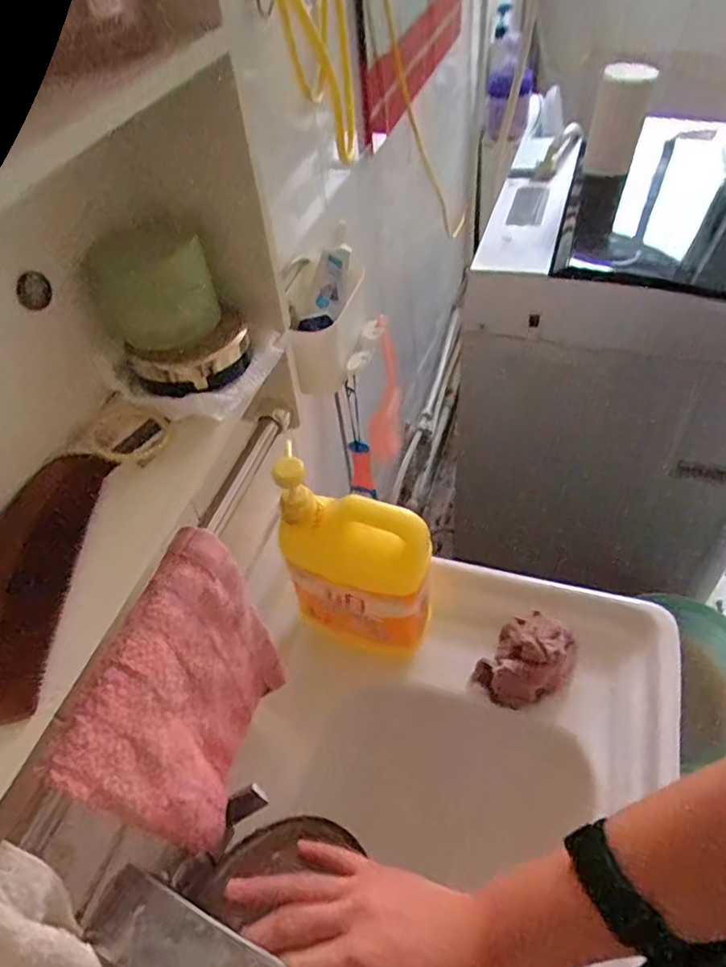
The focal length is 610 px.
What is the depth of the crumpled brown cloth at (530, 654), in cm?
64.6
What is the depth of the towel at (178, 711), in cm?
43.1
